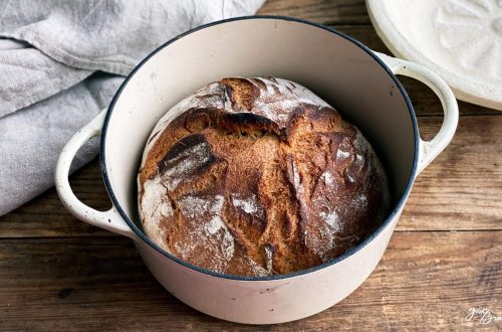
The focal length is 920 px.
**Would you say the pot handle seen at (68, 193) is behind the cream enameled pot, depth-wise, from the camera's view? (yes/no)**
No.

**Give me the range from the camera to the round bread loaf seen at (258, 180).**
I'd estimate 70.7cm.

**Which one's further back, the point at (321, 255) or the point at (417, 20)?**
the point at (417, 20)

**What's the distance from my viewpoint to the point at (487, 91)?**
The depth is 80.1cm.

